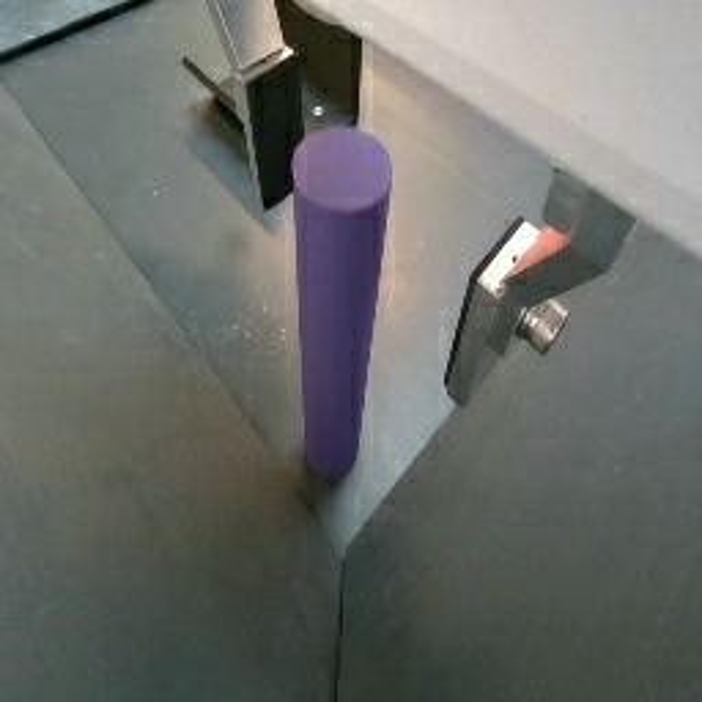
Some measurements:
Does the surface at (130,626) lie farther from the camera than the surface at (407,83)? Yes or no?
No
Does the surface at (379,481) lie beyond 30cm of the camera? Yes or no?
No
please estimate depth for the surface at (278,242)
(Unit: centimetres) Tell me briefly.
Looks like 32.8cm.
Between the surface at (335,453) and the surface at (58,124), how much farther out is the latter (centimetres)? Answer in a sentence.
The surface at (58,124) sits 16.0cm further back.
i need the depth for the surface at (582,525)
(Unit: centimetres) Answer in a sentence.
I'd estimate 15.0cm.
